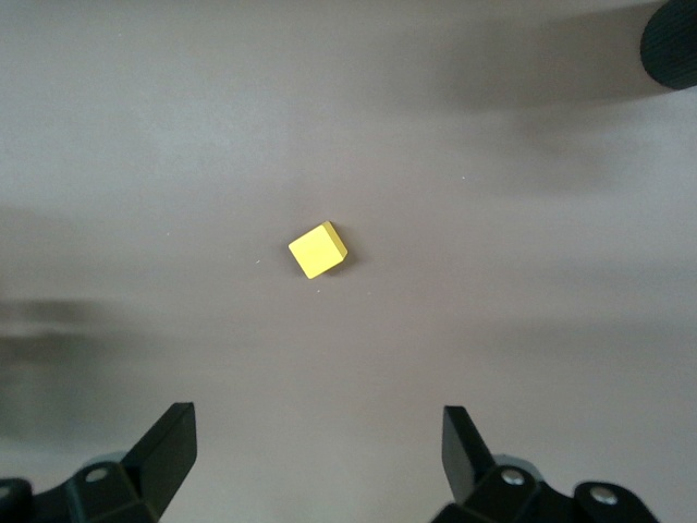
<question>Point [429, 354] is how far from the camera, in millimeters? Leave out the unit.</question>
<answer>553</answer>
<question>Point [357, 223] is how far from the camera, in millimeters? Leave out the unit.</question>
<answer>532</answer>
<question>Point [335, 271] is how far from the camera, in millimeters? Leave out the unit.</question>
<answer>548</answer>
